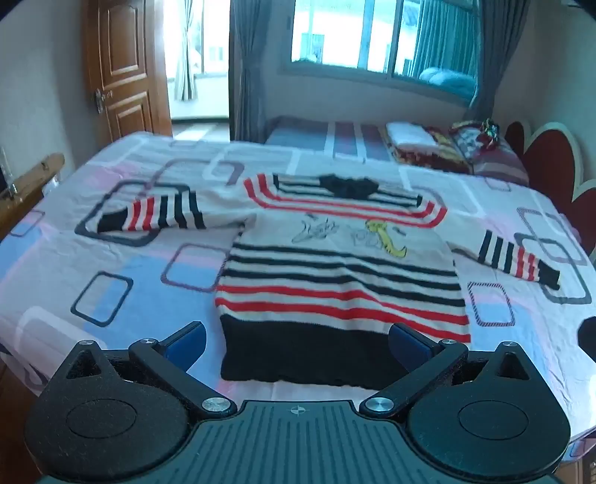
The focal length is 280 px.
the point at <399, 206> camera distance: 0.654 m
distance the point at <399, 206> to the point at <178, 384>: 0.669 m
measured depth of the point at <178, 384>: 0.069 m
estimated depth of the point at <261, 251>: 0.508 m
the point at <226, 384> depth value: 0.329 m
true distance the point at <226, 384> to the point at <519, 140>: 2.596 m
